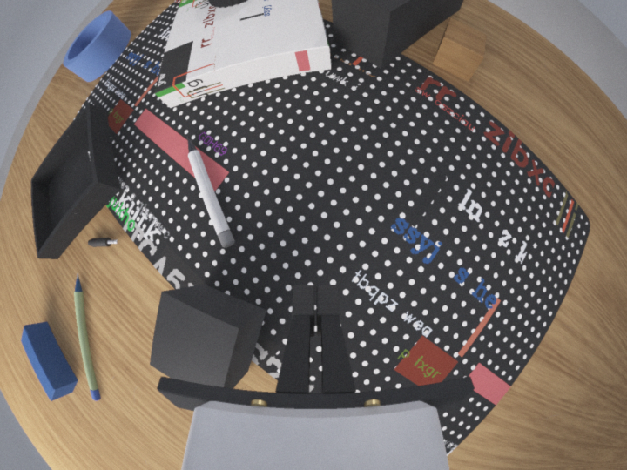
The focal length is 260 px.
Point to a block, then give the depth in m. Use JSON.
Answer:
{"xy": [205, 336], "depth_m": 0.122}

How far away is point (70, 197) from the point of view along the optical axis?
20.0 centimetres

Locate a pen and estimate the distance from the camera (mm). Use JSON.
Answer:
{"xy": [209, 197], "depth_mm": 172}

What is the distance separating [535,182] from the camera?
15.7 cm

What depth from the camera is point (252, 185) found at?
179 mm

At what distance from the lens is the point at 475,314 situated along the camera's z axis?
15.5 cm

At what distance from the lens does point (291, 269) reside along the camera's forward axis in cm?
17.1

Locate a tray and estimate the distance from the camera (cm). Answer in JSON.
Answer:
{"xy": [70, 181], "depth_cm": 20.2}

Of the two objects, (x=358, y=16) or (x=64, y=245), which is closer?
(x=358, y=16)

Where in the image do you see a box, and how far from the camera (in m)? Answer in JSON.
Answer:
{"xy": [239, 46], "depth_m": 0.162}

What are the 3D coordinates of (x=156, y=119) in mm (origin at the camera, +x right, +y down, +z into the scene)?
(-146, -107, 196)

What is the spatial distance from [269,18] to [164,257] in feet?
0.703

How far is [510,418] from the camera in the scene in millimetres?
142

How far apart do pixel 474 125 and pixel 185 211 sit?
0.236 m

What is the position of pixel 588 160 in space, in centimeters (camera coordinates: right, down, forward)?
(28.0, -7.6, 15.1)

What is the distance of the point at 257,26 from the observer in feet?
0.535

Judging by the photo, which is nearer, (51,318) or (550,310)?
(550,310)

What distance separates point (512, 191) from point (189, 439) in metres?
0.235

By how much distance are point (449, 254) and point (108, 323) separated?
0.299 m

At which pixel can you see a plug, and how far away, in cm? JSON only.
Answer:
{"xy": [101, 242], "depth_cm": 18.4}

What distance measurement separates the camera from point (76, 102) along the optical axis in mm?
224
